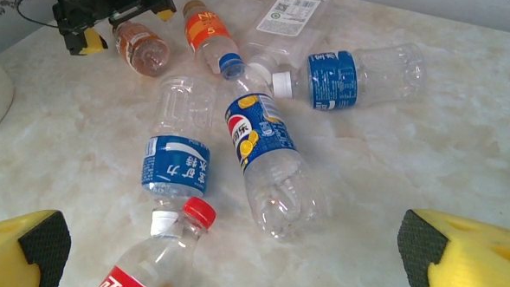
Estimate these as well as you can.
aligned with the white cap @ <281, 79> within 4 centimetres?
no
Which side would I find the blue-labelled bottle @ <176, 164> on relative to my fingers, left or right?
left
How distant is the orange-label bottle @ <204, 25> from the gripper fingertips in centimeters?
39.1 centimetres
What is the projected distance from the fingertips to the white cap @ <281, 79> along the approach direction in centimeters?
28.7 centimetres
Need the left-right offset of the glossy red cap @ <195, 207> wrt the fingertips. Report lengths in centimeters.
left: 3.3 centimetres
The glossy red cap @ <195, 207>: how far in front of the fingers, along the direction the hand points in centimeters?
15.7 centimetres
